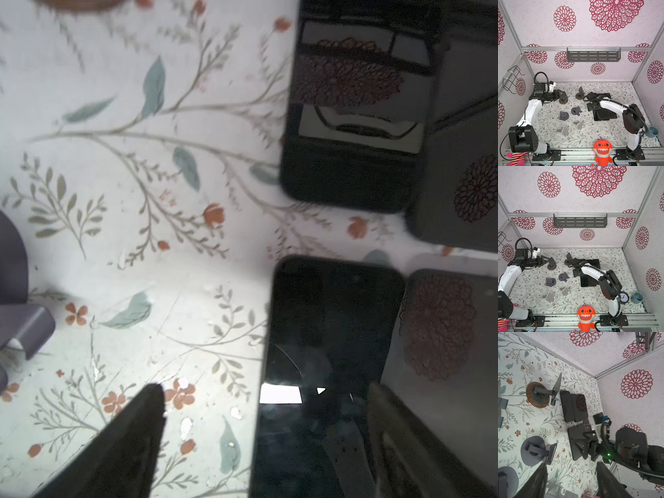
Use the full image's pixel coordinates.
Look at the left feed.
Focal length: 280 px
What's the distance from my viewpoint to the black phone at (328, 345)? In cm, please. 15.2 centimeters.
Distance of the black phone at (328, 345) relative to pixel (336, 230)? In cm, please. 6.0 centimeters.
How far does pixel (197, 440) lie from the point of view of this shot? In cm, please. 16.2 centimeters.
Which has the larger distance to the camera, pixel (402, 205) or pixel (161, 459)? Pixel (161, 459).
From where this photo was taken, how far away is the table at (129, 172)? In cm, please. 14.7 centimeters.
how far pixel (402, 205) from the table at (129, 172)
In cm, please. 14.3 centimeters.
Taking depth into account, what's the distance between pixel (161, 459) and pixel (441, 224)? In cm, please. 19.6 centimeters.
